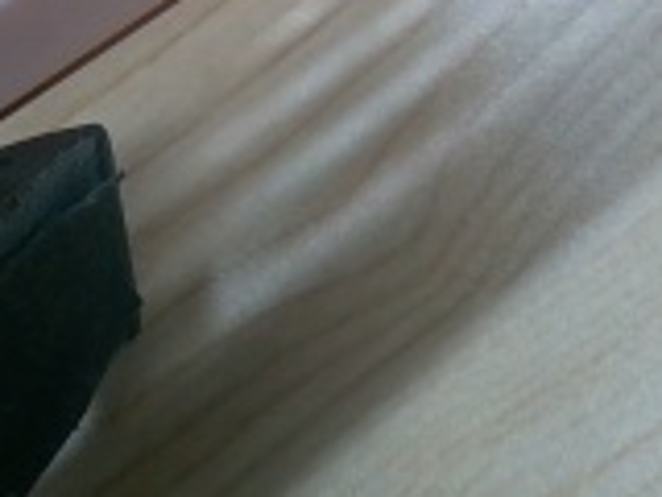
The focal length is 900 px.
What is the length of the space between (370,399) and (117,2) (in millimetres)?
52

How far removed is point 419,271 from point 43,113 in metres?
0.048

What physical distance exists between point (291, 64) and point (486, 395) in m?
0.045

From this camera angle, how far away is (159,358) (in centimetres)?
9.9

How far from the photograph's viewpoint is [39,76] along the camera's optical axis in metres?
0.107

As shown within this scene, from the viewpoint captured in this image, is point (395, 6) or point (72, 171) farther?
point (395, 6)

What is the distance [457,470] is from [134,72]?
0.059 metres

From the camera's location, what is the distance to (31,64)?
10.5 cm

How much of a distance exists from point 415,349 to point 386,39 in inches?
1.47

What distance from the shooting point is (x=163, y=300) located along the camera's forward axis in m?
0.101

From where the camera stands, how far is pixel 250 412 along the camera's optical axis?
3.77 inches

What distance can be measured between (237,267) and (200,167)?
13 millimetres

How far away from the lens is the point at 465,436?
9.1 centimetres

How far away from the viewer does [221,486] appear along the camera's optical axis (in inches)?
3.70

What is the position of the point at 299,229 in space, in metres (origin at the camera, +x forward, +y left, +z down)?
(0.101, 0.003, -0.002)

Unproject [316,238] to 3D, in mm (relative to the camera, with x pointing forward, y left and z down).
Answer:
(100, 1, -1)

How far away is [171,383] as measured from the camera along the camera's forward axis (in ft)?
0.322

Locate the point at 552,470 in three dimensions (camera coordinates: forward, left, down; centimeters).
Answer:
(8.8, -2.2, 2.2)

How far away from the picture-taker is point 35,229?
7.6cm
